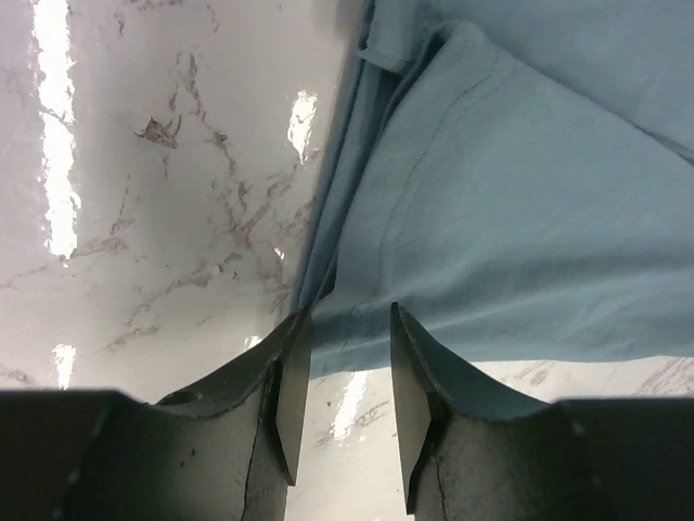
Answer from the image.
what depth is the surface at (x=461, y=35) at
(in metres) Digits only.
0.113

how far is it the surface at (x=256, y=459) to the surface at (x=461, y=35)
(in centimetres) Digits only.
11.2

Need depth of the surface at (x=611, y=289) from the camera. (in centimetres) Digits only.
21.2

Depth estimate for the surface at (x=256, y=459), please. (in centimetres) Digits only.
6.8

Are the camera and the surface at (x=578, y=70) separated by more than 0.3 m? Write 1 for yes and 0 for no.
0

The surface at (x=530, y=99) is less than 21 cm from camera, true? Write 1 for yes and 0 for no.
1

